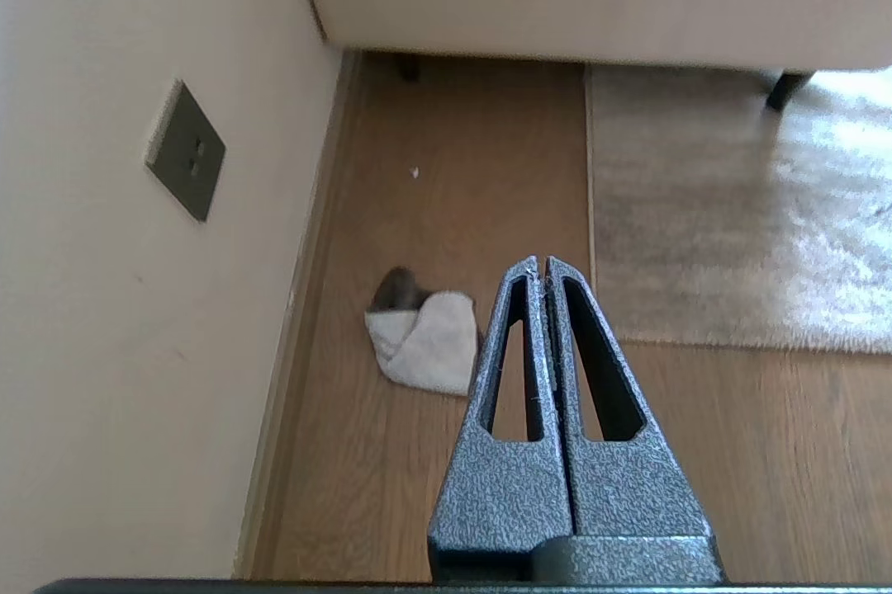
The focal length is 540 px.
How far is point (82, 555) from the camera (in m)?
0.358
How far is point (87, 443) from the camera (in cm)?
35.4
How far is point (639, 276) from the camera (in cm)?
81.4
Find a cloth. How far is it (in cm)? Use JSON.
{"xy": [424, 342], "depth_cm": 74.4}
